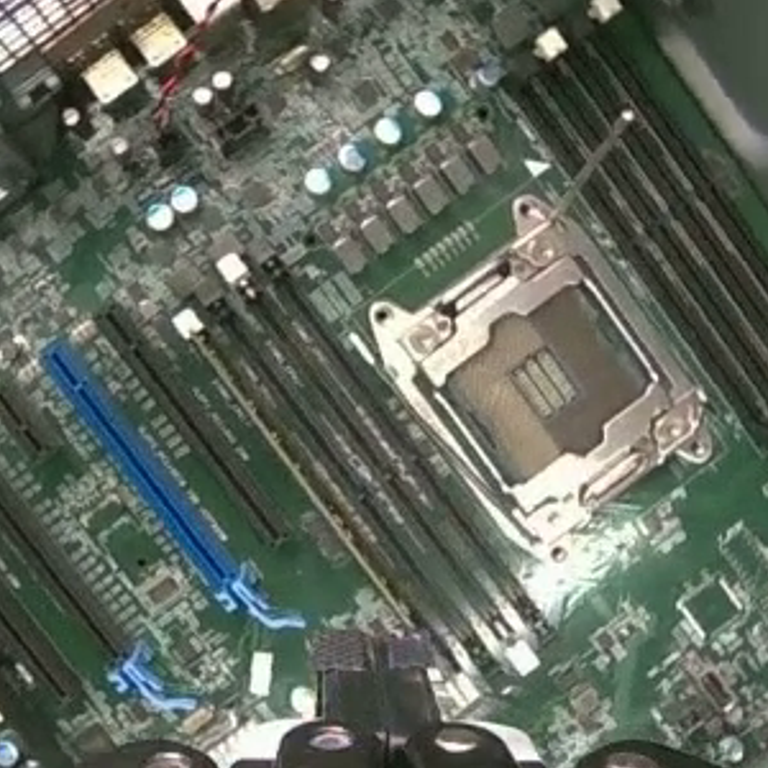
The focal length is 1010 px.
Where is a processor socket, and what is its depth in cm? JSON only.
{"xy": [536, 367], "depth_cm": 31.6}
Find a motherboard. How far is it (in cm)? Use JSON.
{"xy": [400, 318], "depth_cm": 31.2}
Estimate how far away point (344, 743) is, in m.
0.107
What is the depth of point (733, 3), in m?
0.277
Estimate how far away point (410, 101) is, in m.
0.311
